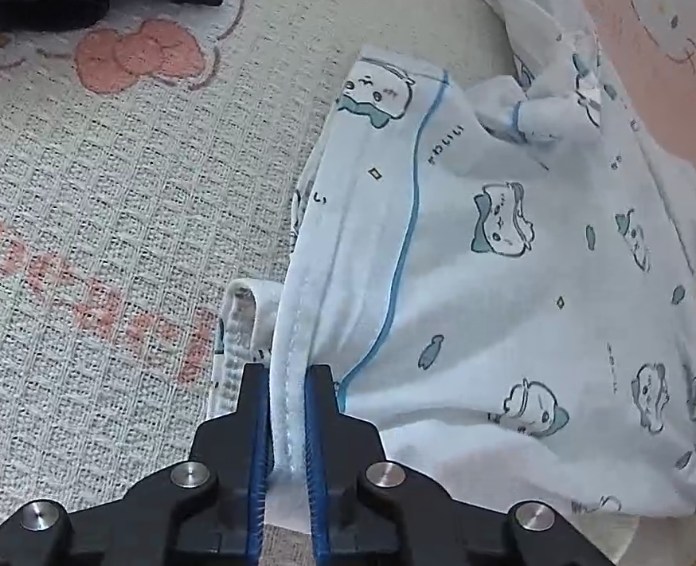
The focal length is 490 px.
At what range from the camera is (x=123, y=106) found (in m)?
0.137

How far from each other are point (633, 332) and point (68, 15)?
0.863 feet

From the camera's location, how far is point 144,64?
0.144 metres

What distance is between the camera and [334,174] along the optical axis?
15.7 cm

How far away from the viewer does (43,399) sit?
0.347ft

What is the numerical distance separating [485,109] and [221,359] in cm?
14.7

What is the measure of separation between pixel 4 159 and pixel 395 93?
0.139 m

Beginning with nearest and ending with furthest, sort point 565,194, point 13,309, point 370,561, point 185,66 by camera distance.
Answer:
point 370,561
point 13,309
point 185,66
point 565,194

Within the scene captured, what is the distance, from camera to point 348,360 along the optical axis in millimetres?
136

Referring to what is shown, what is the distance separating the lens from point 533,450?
0.499 feet

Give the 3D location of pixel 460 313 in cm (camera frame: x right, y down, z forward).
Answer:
(3.7, 1.0, 15.7)

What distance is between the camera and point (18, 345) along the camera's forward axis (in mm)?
105

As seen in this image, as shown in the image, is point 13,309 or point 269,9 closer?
point 13,309

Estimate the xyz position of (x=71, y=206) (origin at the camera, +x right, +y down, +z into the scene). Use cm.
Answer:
(-7.7, -2.1, 12.1)

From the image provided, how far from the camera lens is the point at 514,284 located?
0.561 ft

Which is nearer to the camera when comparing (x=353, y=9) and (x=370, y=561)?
(x=370, y=561)

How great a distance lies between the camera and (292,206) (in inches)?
6.14

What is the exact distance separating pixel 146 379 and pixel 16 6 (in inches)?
4.84

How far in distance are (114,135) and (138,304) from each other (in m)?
0.054

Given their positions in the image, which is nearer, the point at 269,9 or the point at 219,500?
the point at 219,500

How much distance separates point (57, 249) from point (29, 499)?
6.9 centimetres

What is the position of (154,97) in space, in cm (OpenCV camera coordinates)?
(-6.2, -6.0, 14.3)

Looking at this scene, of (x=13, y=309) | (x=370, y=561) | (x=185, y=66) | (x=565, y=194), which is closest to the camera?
(x=370, y=561)
